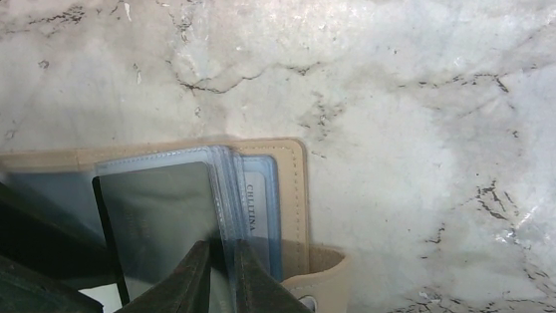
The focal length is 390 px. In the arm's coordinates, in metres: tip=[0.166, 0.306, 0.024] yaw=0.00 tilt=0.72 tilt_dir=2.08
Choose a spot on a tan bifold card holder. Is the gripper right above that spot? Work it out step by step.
Tan bifold card holder: pixel (315, 277)
Where the gripper would land: (225, 250)
Error right in the picture ~ 0.035 m
Error up in the picture ~ -0.006 m
Picture right, in the arm's axes = (cos(yaw), sin(yaw)) = (cos(0.00), sin(0.00)) = (1.000, 0.000)
Picture up, in the arm's axes = (-sin(yaw), cos(yaw)) = (0.000, 1.000)
Move = error right * picture right + error up * picture up = 0.035 * (1.000, 0.000) + (-0.006) * (0.000, 1.000) = (0.035, -0.006) m
Target = tip + move = (0.166, 0.306) + (0.035, -0.006) = (0.201, 0.300) m
Distance to move = sqrt(0.035**2 + (-0.006)**2) = 0.036 m
Lined up (within 0.02 m)? 0.036 >= 0.02, so no
